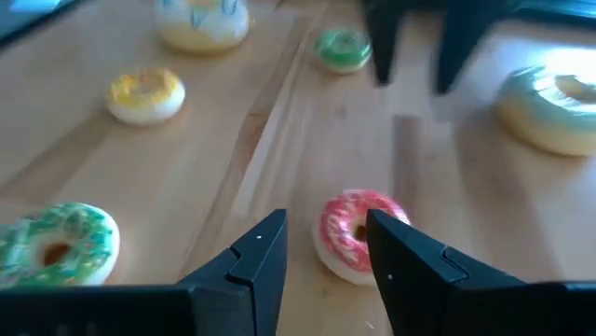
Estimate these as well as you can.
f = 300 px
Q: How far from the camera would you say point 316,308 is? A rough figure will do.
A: 0.13 m
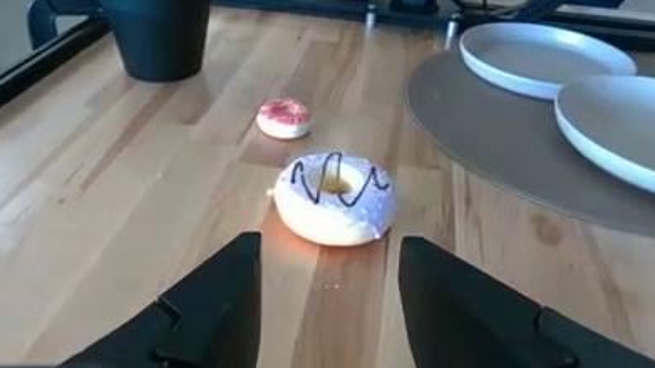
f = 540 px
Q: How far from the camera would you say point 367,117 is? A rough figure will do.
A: 0.53 m
